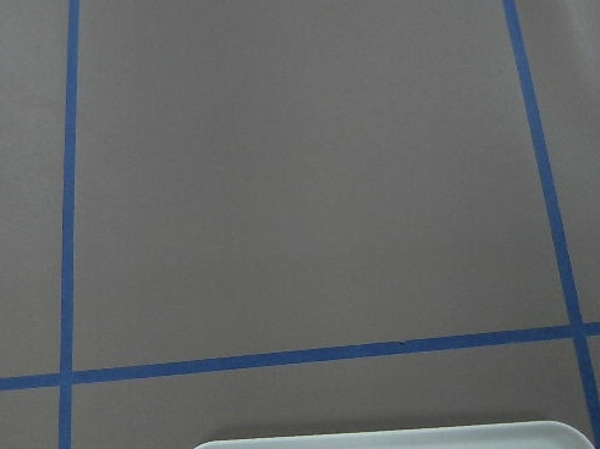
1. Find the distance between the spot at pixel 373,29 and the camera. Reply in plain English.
Its depth is about 521mm.
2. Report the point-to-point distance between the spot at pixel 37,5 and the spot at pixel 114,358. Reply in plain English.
Roughly 351mm.
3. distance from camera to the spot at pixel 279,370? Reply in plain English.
Maybe 438mm.
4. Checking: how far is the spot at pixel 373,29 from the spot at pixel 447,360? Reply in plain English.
roughly 298mm
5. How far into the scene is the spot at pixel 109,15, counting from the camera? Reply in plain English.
Roughly 547mm from the viewpoint.
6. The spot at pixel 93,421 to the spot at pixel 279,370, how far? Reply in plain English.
The distance is about 150mm.
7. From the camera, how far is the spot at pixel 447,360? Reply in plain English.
Close to 431mm.
